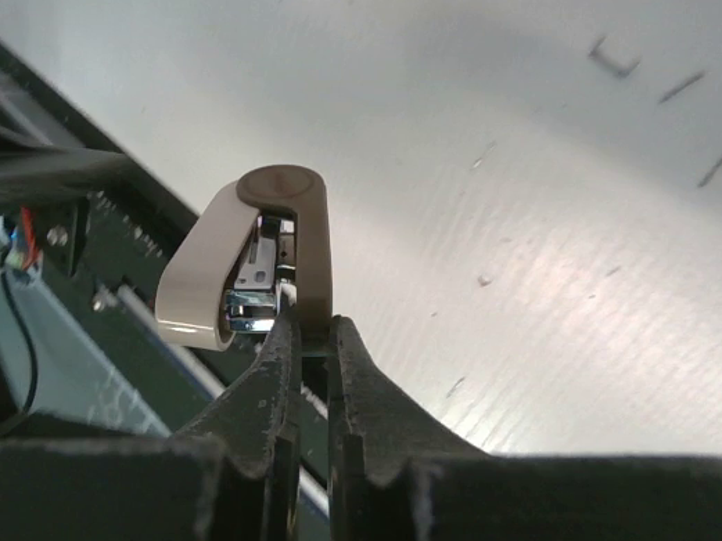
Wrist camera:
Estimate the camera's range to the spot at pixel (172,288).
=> approx. 13.8 cm
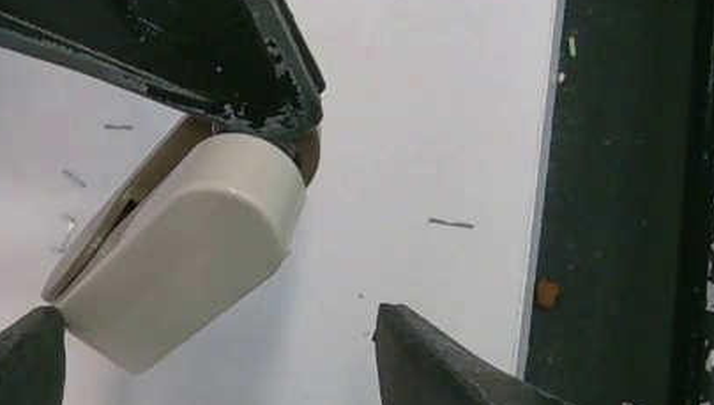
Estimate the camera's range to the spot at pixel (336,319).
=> approx. 22.0 cm
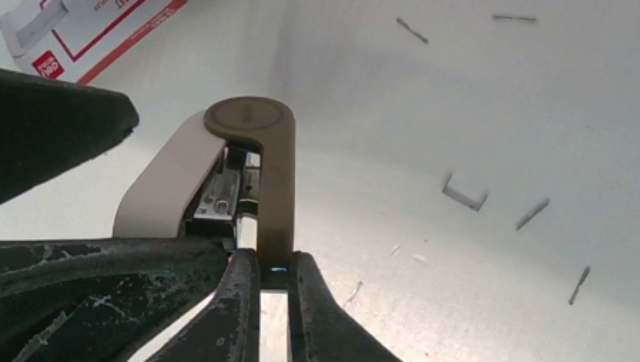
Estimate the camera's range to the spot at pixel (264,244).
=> approx. 13.5 cm
